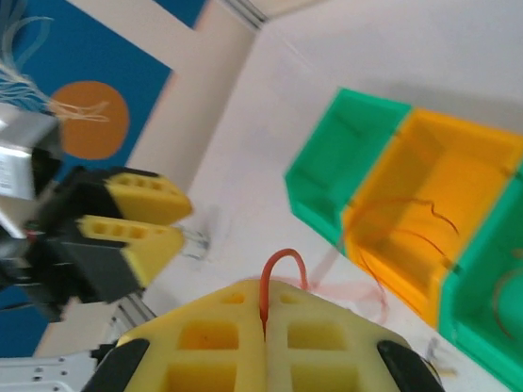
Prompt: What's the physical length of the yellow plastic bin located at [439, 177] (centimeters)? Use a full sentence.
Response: The span of the yellow plastic bin located at [439, 177] along its longest direction is 17.7 cm.

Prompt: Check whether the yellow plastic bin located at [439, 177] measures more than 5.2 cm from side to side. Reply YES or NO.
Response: YES

